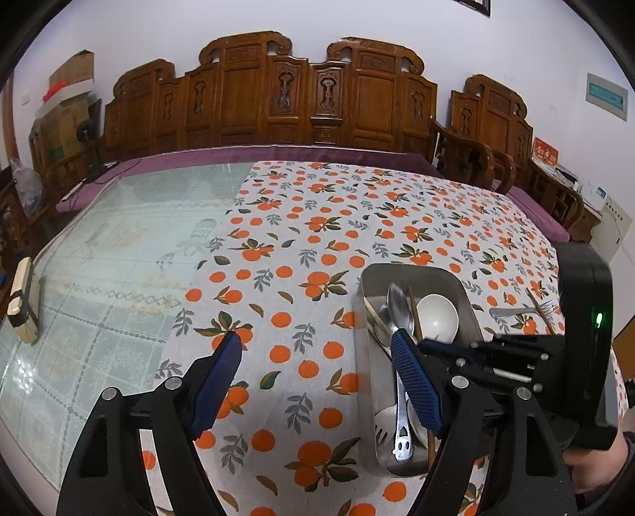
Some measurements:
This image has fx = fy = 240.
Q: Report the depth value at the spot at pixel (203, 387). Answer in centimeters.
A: 7.3 cm
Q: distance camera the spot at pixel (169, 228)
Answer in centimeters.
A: 38.4 cm
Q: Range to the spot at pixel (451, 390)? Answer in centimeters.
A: 6.9 cm
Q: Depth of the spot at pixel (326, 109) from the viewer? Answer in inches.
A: 41.3 in
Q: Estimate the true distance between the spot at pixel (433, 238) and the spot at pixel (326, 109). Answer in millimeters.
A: 1015 mm
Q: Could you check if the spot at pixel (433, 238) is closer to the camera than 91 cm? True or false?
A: True
